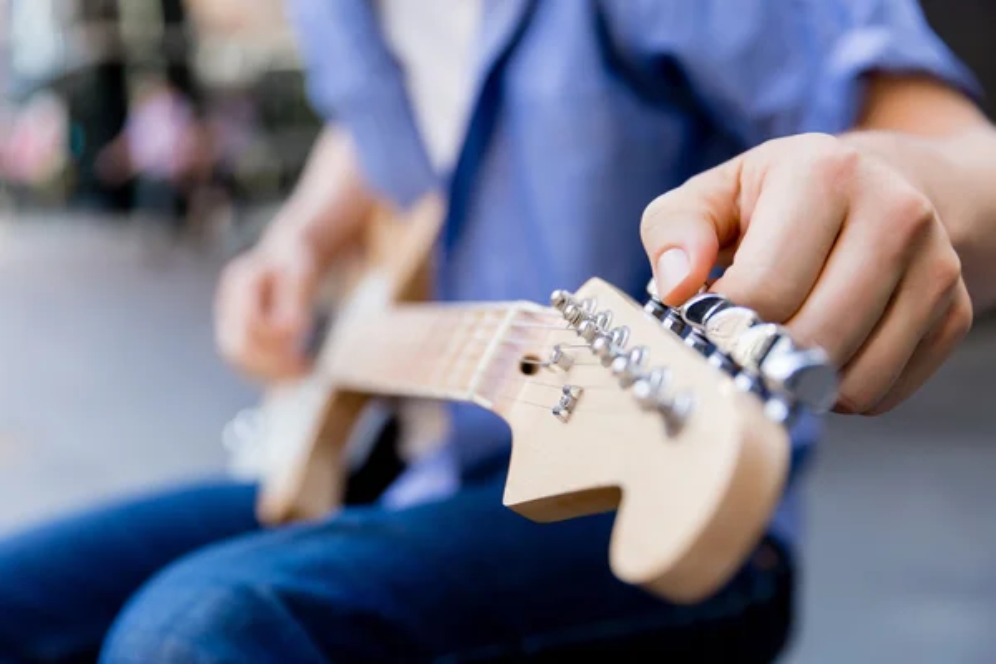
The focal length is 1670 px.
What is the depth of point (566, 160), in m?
1.611
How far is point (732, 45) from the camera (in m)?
1.474
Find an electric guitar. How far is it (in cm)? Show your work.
Pixel: (565, 407)
Edges: (276, 387), (789, 452)
Span in pixels = sqrt((789 - 276)^2 + (452 - 387)^2) = 517 px
Actual span ≈ 32.0 cm
Depth = focal length * actual span / span in pixels = 1670 * 32.0 / 517 = 103.4 cm
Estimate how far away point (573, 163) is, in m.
1.603
